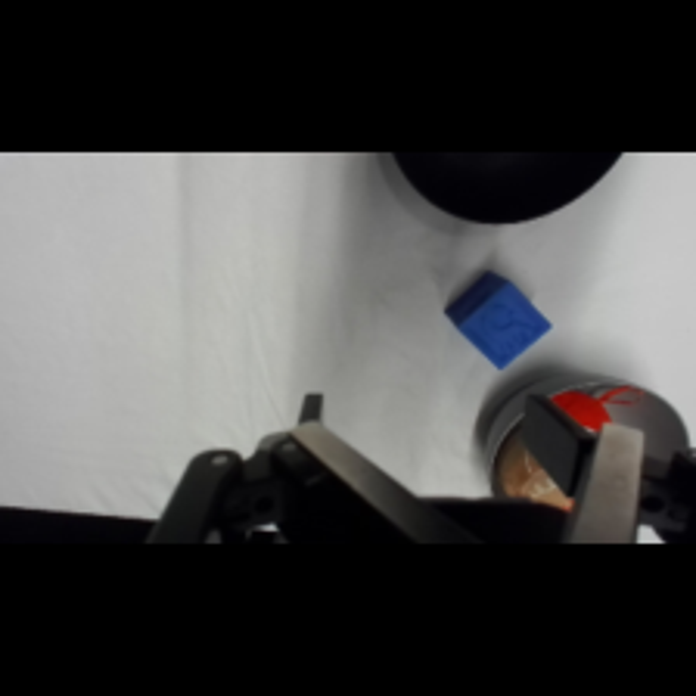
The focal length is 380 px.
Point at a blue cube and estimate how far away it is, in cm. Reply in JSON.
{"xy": [498, 318], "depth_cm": 30.5}
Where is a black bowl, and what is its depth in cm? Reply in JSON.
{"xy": [498, 184], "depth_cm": 30.0}
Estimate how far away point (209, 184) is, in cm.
32.4
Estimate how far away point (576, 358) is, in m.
0.369
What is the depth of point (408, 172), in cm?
26.4
